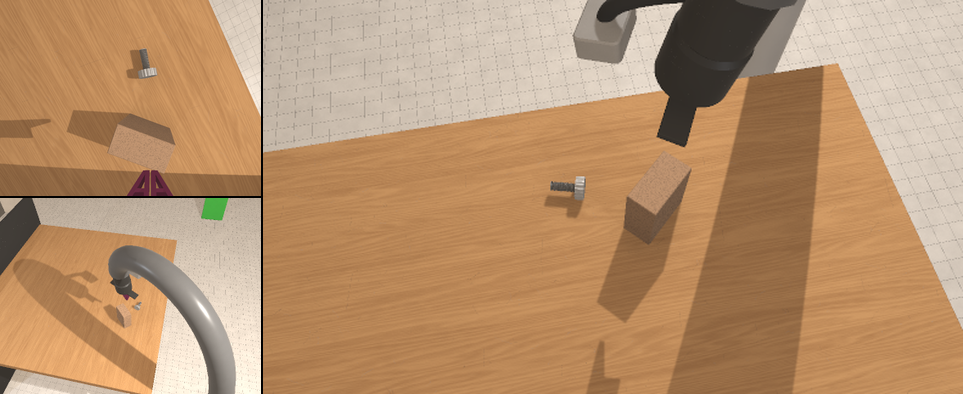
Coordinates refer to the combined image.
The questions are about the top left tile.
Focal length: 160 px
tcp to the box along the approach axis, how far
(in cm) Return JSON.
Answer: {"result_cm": 7.2}
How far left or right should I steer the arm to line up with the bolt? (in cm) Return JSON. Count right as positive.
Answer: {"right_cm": -0.7}
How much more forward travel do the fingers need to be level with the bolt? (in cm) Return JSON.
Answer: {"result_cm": 15.7}
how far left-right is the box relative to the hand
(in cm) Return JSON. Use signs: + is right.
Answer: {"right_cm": -0.9}
